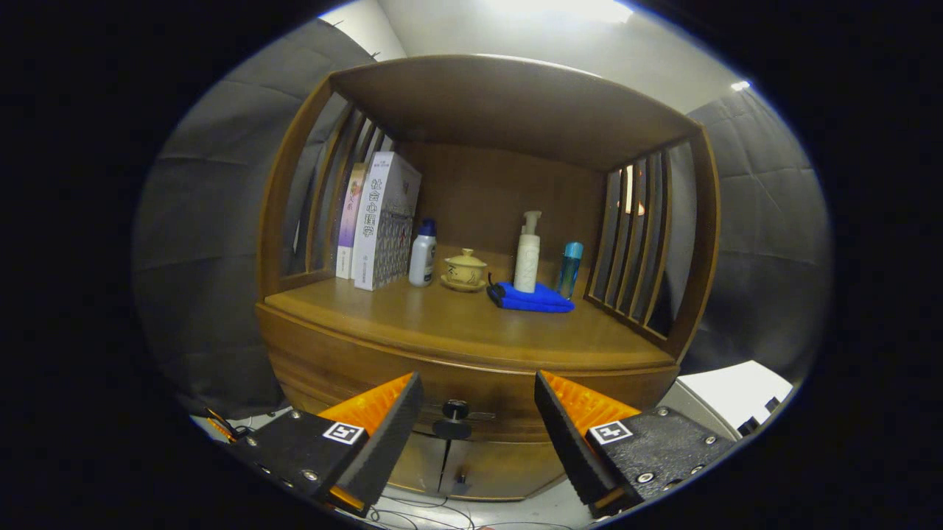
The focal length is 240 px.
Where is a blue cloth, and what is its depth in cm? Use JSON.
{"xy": [541, 300], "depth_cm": 40.1}
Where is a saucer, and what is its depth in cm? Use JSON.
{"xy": [463, 288], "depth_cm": 45.0}
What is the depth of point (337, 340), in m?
0.215
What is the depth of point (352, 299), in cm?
31.3
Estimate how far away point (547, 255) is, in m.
0.555
